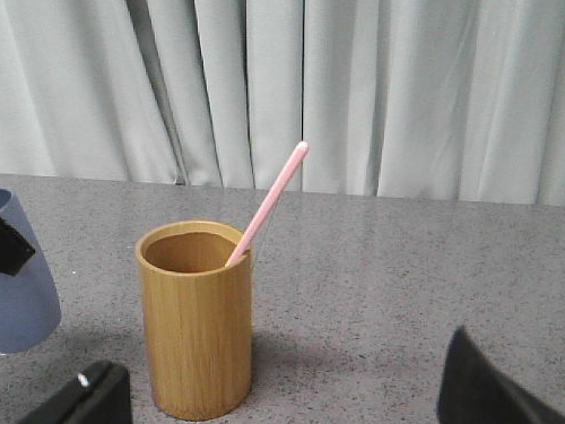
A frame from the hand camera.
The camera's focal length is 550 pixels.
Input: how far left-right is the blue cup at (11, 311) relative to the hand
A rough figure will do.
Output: Close to 19 centimeters left.
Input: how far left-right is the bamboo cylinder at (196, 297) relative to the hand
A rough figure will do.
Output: Close to 5 centimeters left.
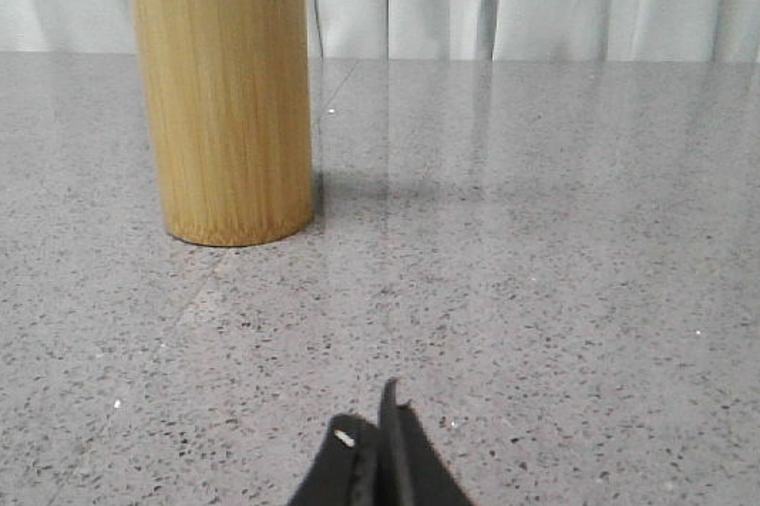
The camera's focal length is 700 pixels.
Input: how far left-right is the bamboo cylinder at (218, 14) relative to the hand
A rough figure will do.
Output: Close to 6 centimeters left.
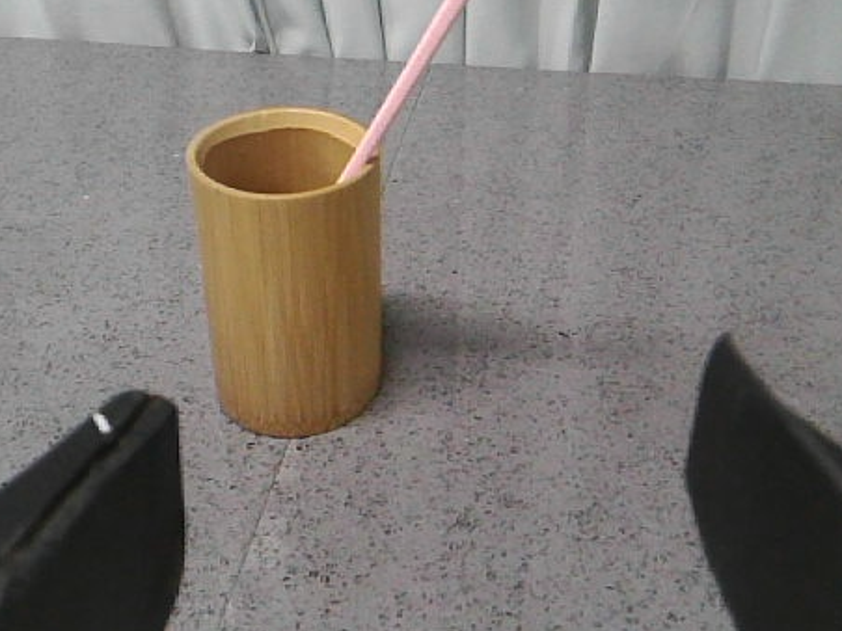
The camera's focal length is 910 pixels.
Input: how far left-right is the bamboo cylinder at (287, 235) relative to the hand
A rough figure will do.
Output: Close to 5 centimeters left.
